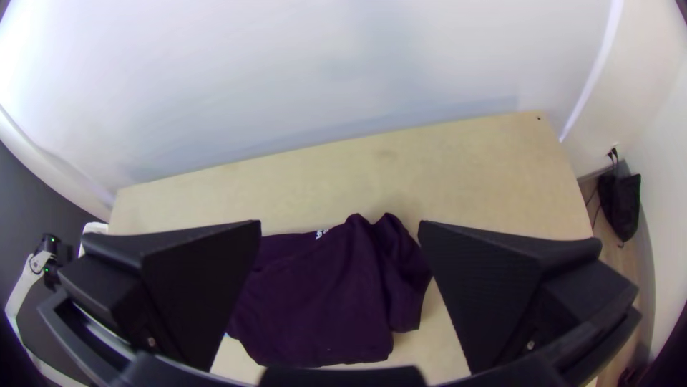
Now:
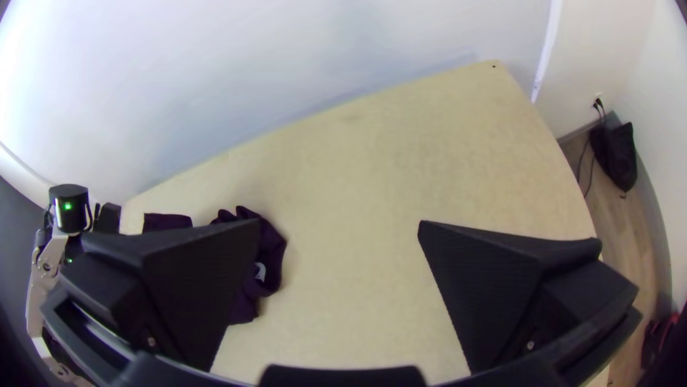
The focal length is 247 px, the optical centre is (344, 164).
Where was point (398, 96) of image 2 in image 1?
[439, 136]
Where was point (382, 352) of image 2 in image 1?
out of view
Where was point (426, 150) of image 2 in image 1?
[464, 206]
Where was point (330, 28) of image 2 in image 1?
[377, 45]
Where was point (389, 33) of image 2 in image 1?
[438, 62]
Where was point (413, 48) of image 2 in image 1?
[458, 81]
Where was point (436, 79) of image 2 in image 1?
[480, 123]
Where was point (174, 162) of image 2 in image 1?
[177, 158]
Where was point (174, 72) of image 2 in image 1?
[187, 64]
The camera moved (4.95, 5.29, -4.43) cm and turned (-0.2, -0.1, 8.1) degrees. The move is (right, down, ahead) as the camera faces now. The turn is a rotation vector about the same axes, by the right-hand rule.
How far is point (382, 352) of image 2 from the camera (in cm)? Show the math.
In image 1: out of view, so can't triangulate
Depth ~ 24.0 cm
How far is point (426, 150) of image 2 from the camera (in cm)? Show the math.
In image 1: (464, 206)
Lens distortion: too large to triangulate
Depth ~ 35.0 cm
